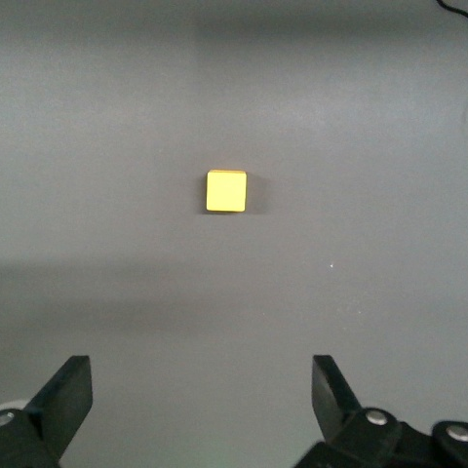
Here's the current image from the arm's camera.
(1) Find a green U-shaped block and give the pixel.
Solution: There isn't a green U-shaped block in this view.
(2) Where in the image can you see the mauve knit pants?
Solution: I can't find the mauve knit pants in this picture.
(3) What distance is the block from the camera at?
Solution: 49.6 centimetres
